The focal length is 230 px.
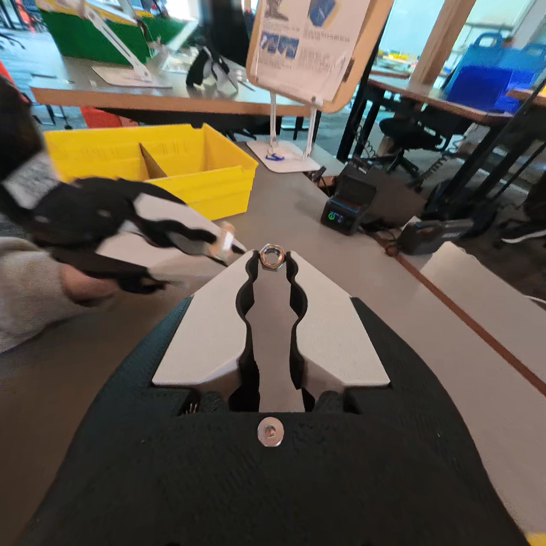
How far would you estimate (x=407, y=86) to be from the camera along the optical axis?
169.6 cm

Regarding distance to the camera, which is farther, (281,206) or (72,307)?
(281,206)

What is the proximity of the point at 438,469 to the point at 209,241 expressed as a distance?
0.191 m

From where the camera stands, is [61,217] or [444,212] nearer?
[61,217]

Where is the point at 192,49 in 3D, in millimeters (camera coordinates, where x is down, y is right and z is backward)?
(-1307, -468, -1340)

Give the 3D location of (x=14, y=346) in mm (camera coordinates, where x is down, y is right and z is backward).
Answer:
(79, -278, -246)

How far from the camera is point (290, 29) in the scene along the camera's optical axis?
21.28 inches

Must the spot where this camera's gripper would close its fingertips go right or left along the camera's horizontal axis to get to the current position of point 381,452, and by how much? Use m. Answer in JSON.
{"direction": "right", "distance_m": 0.022}

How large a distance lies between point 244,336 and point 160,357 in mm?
27

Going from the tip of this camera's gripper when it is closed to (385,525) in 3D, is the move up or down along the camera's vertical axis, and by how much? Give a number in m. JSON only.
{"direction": "down", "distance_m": 0.056}

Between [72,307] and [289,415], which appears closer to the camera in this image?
[289,415]

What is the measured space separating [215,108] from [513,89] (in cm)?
143.5

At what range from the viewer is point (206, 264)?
0.590 feet

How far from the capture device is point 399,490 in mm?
42

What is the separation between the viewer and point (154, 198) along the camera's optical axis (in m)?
0.200

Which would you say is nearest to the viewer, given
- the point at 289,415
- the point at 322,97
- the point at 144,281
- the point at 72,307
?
the point at 289,415

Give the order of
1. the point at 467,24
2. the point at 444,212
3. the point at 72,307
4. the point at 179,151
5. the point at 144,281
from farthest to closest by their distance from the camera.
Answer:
the point at 467,24, the point at 444,212, the point at 179,151, the point at 72,307, the point at 144,281

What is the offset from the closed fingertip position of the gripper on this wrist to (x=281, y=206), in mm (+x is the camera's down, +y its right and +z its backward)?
(-135, 20, -360)

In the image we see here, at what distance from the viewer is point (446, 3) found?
1891 mm

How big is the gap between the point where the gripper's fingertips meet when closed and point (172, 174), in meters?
0.478

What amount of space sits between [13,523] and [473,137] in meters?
4.483

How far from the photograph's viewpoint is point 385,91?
175.4 centimetres

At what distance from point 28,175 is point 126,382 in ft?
0.614

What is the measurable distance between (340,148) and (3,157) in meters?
2.470

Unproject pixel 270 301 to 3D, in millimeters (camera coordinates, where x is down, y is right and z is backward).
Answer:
(42, -4, -335)

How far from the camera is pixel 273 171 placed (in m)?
0.622

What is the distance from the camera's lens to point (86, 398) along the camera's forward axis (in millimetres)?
225
